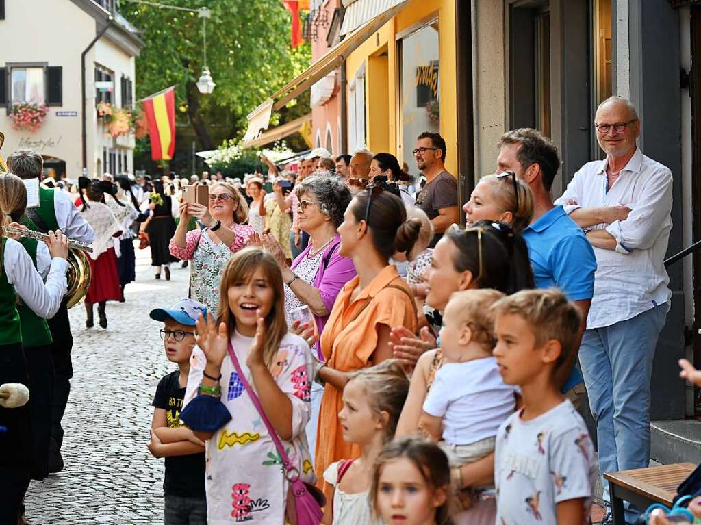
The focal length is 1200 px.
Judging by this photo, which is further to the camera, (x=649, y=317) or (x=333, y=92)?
(x=333, y=92)

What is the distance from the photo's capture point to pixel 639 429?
19.6ft

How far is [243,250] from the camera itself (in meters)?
4.39

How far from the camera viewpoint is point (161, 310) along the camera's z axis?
5.47 metres

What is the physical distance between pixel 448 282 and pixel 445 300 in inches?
2.5

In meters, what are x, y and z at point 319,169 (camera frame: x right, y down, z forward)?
(-0.32, -0.95, 12.23)

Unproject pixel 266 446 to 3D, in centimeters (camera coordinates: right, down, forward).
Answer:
(-30, 66, 427)

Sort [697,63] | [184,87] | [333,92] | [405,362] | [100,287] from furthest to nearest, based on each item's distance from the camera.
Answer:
1. [184,87]
2. [333,92]
3. [100,287]
4. [697,63]
5. [405,362]

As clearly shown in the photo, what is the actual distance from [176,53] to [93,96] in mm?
10189

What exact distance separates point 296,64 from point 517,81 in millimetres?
47377

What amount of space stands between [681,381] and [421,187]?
15.0ft

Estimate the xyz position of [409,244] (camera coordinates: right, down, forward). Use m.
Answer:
(0.24, -0.07, 4.83)

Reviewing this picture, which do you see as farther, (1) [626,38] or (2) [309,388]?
(1) [626,38]

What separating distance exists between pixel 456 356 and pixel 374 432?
18.2 inches

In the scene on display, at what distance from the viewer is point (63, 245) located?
6.28 meters

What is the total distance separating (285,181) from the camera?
53.5 feet

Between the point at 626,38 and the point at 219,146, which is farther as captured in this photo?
the point at 219,146

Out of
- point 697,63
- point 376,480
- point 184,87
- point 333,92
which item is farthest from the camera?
point 184,87

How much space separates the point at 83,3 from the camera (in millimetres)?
47781

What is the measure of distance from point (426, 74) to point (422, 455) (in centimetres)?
986

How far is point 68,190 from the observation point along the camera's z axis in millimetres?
28938

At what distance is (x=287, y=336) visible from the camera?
14.5ft

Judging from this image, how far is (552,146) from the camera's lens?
532 cm
